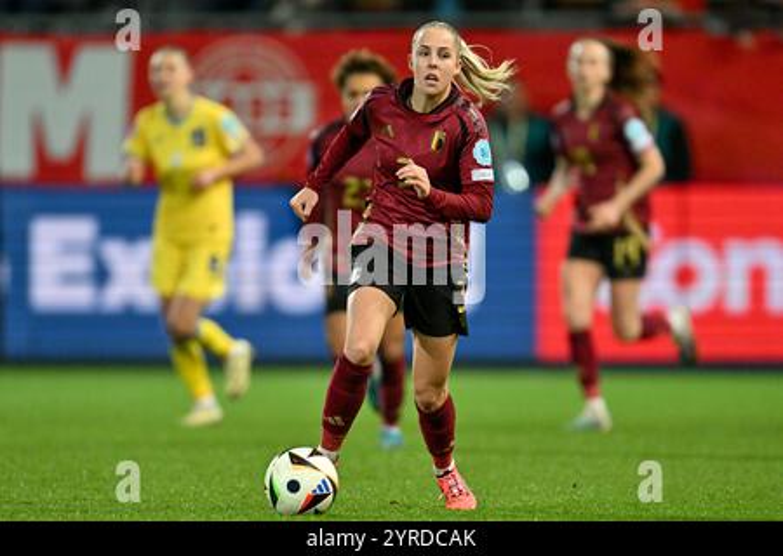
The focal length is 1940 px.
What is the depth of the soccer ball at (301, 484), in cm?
793.0
